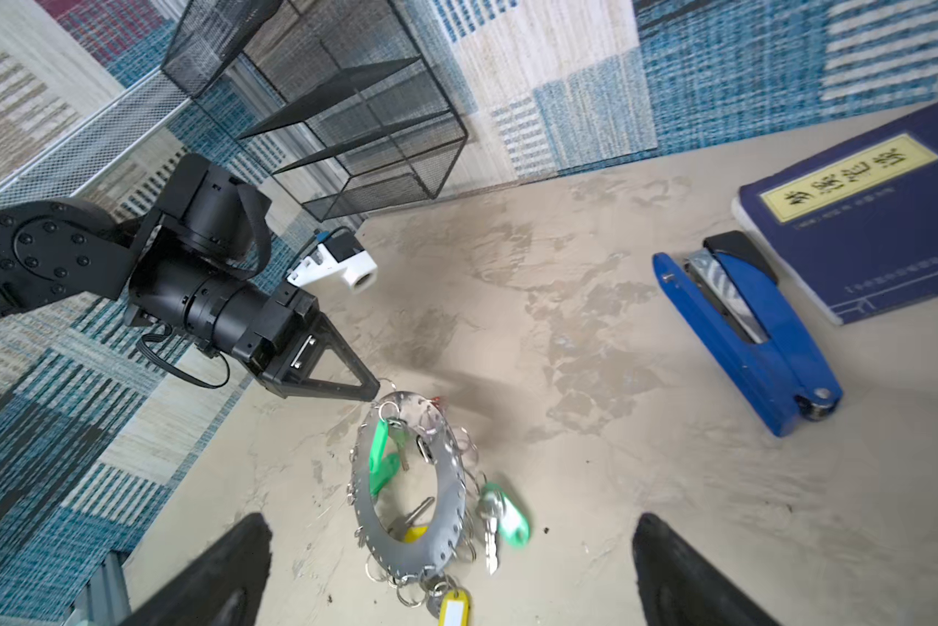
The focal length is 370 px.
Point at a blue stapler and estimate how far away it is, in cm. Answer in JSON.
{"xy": [726, 296], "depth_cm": 26.8}
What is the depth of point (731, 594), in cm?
6.8
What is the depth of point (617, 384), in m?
0.301
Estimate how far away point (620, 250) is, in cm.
37.7
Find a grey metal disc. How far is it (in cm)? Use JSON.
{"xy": [415, 559], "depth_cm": 26.9}
